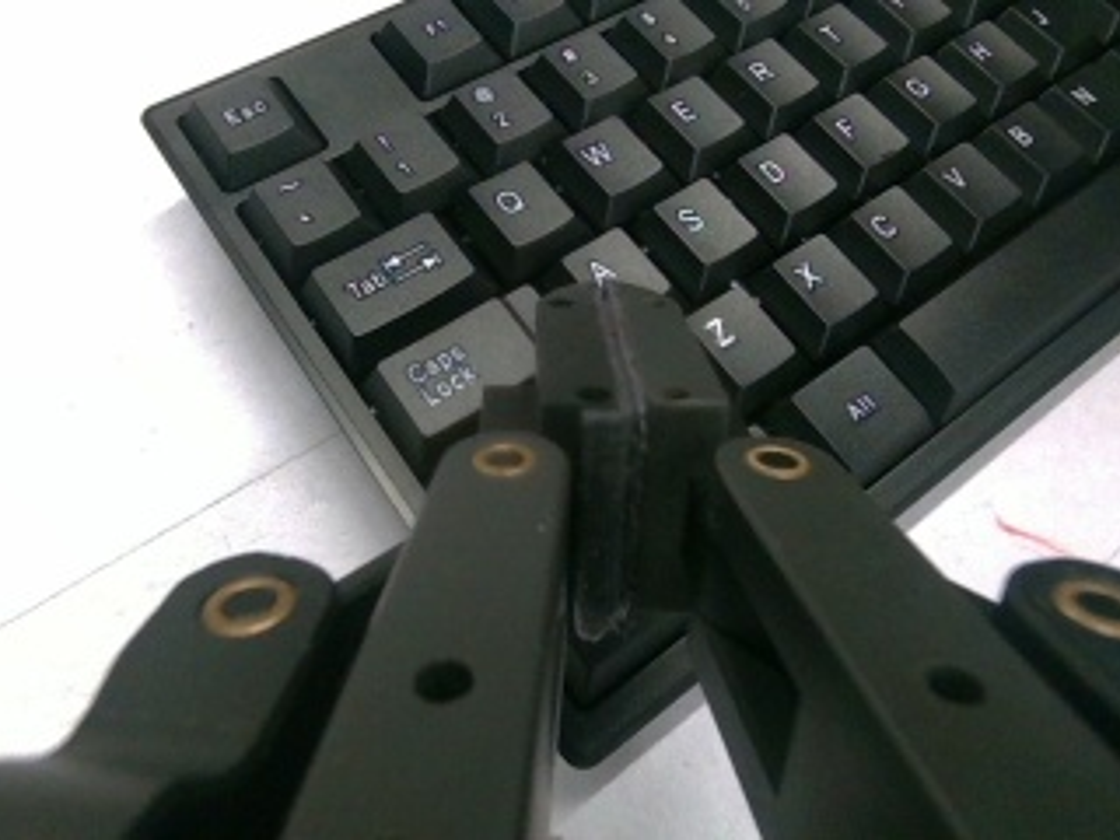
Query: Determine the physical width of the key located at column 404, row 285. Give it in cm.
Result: 1.6 centimetres.
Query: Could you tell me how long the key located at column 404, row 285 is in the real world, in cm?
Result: 2.4 centimetres.
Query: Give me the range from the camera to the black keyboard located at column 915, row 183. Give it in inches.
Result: 5.3 inches.
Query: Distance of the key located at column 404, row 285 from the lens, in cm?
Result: 11.5 centimetres.
